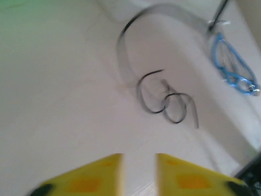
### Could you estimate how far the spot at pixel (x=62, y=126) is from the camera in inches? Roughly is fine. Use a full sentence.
The distance between the lens and the spot at pixel (x=62, y=126) is 11 inches.

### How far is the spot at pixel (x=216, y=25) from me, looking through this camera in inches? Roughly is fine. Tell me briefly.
The depth of the spot at pixel (x=216, y=25) is 20 inches.

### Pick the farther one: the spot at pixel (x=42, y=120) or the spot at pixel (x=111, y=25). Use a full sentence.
Seen from the camera, of the spot at pixel (x=42, y=120) and the spot at pixel (x=111, y=25) the further one is the spot at pixel (x=111, y=25).

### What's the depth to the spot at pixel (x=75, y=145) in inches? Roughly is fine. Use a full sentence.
Measured from the camera, the spot at pixel (x=75, y=145) is 11 inches away.

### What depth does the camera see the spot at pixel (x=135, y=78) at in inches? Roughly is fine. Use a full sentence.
The z-distance from the camera to the spot at pixel (x=135, y=78) is 14 inches.

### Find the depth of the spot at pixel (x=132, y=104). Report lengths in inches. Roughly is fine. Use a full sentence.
The z-distance from the camera to the spot at pixel (x=132, y=104) is 13 inches.

